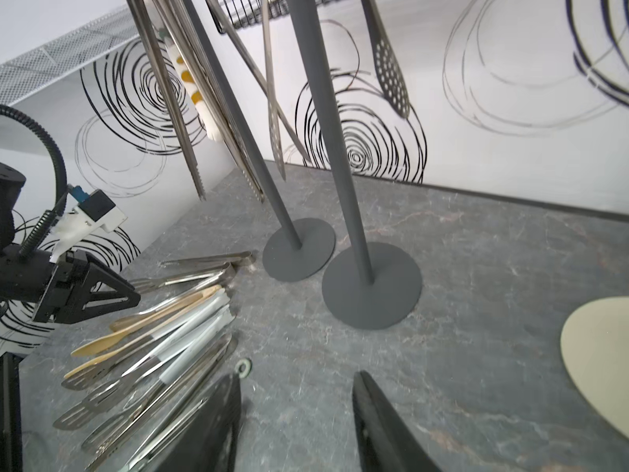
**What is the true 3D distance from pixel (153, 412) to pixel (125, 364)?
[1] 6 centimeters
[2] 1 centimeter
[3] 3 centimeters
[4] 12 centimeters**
4

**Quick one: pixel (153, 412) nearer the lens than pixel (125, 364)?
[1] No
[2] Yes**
2

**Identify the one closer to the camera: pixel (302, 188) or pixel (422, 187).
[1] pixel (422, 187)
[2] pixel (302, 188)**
1

